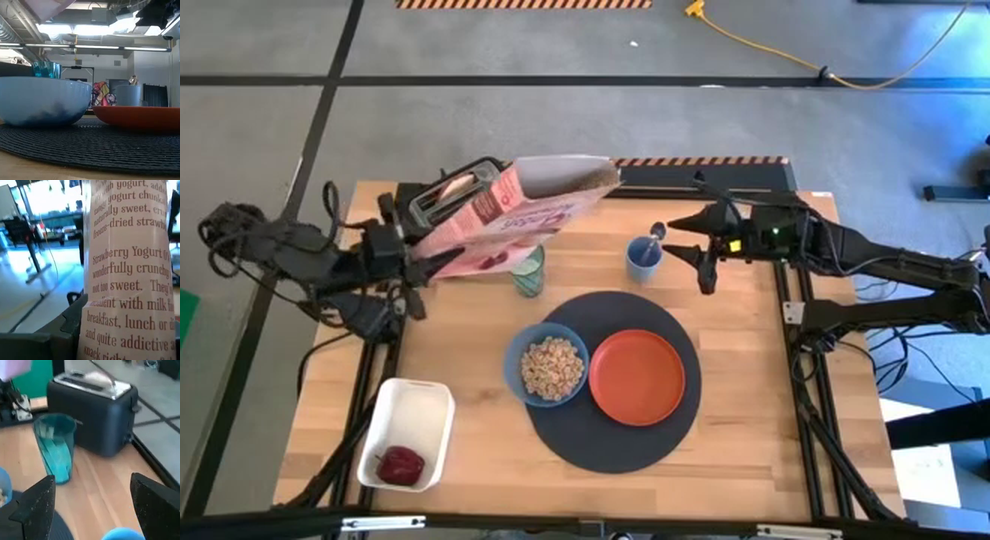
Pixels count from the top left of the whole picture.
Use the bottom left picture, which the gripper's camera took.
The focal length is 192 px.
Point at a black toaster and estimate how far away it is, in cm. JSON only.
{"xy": [91, 404], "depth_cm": 45.3}
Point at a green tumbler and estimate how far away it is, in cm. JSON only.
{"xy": [56, 444], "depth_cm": 37.7}
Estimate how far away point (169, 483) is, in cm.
45.0
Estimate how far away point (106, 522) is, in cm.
39.7
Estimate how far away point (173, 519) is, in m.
0.067
